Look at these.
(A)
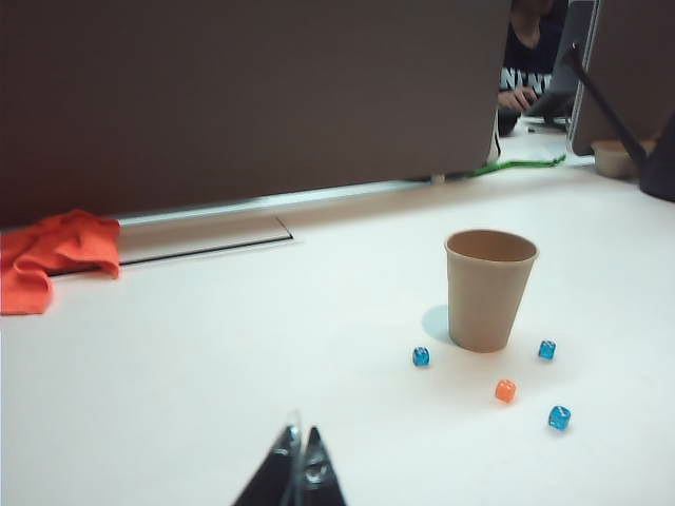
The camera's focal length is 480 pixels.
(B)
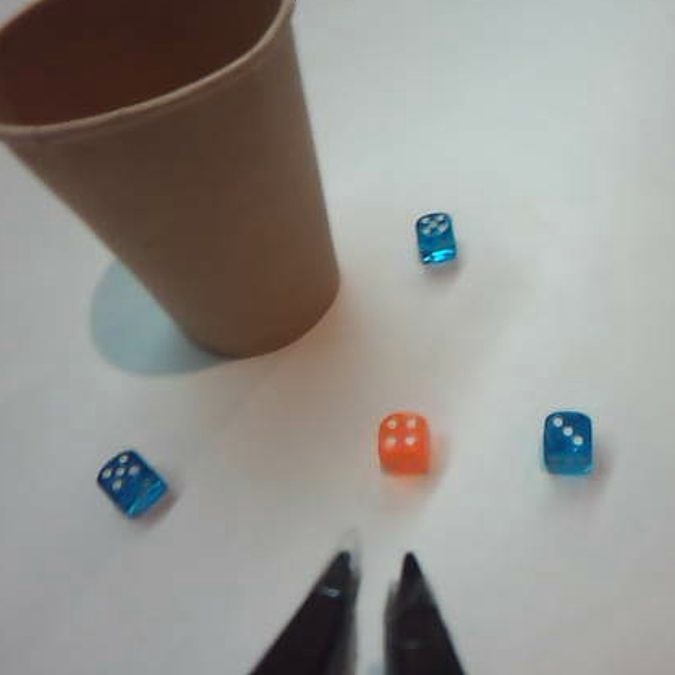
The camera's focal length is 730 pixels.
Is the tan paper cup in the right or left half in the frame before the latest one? Right.
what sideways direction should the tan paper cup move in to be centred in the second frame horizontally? Right.
